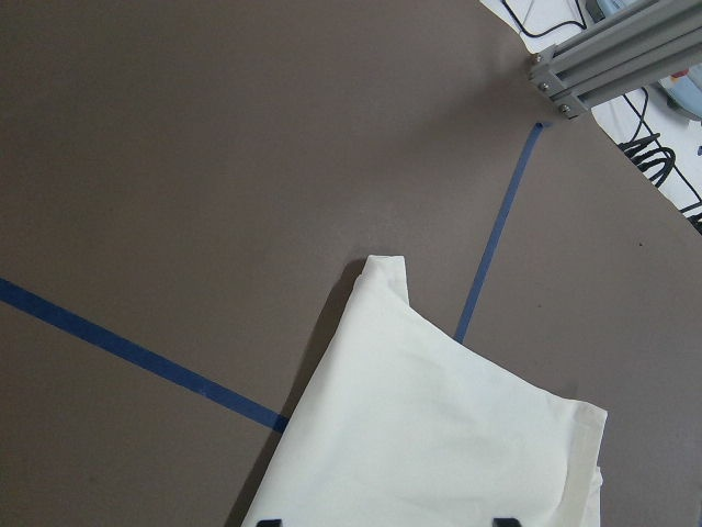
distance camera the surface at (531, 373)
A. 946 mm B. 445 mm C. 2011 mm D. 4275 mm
B
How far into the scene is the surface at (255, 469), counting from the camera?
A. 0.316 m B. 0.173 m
A
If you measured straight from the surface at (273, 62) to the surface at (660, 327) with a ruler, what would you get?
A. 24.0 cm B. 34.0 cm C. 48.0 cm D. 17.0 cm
C
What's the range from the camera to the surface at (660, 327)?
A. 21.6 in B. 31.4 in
A
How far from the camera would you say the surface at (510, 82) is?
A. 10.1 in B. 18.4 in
B
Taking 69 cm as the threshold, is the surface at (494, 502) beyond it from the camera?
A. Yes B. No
B
